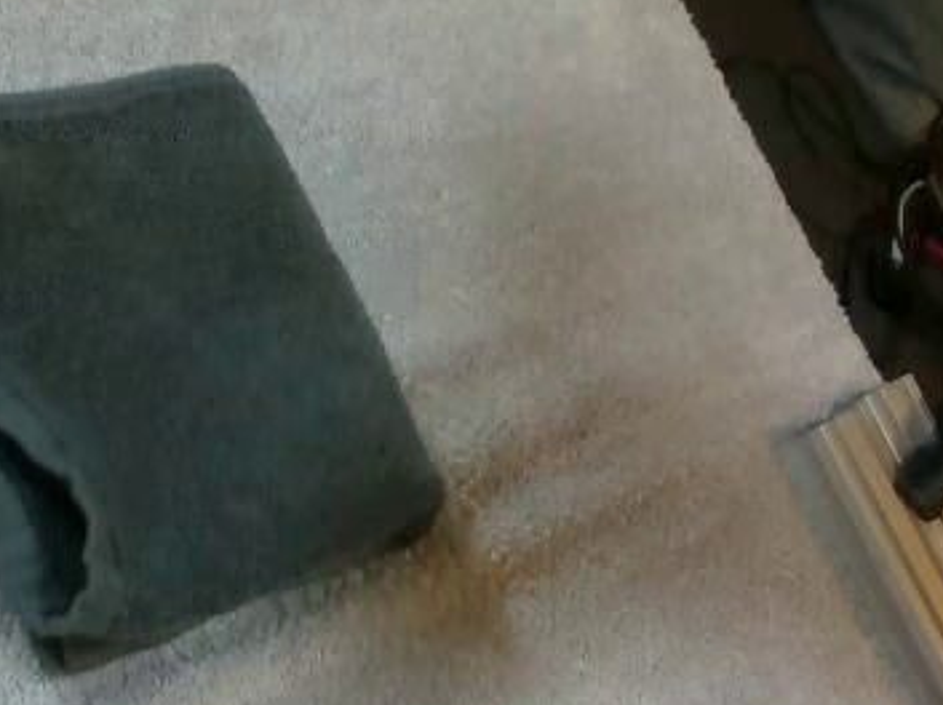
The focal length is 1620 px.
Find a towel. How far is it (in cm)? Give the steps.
Position in the image: (145, 367)
Opposite edges: (24, 95), (243, 599)
Span in pixels = √((243 − 24)² + (599 − 95)²) = 550 px
Physical span ≈ 15.6 cm
Depth = focal length × physical span / span in pixels = 1620 × 15.6 / 550 = 45.9 cm
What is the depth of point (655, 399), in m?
0.592
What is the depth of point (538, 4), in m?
0.638
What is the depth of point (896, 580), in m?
0.613
